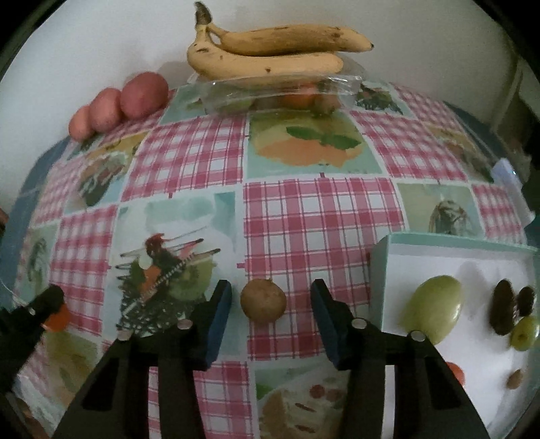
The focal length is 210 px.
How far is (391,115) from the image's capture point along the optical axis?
0.21 m

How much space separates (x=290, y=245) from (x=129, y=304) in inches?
5.13

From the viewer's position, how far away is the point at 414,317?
0.285 ft

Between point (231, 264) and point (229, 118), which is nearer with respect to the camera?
point (231, 264)

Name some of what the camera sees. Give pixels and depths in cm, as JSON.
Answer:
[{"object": "brown fruit", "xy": [263, 301], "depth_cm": 10.7}, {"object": "desk", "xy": [321, 220], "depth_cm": 14.3}]

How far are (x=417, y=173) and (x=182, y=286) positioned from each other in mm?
222

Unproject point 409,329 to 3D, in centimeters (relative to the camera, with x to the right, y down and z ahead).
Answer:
(8.1, 5.6, 9.0)

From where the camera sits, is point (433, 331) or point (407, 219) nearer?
point (433, 331)

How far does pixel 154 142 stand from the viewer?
19.8 centimetres

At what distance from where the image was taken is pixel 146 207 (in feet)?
0.52

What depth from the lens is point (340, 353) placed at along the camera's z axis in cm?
6.0

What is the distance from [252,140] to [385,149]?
0.13 m

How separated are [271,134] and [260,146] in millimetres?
20

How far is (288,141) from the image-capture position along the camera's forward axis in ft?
0.58

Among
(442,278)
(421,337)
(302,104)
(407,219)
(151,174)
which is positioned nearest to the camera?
(421,337)

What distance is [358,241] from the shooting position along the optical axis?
13.6 cm

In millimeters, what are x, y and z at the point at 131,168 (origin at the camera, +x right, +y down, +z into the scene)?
(-149, -69, 182)

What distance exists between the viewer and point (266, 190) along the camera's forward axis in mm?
154
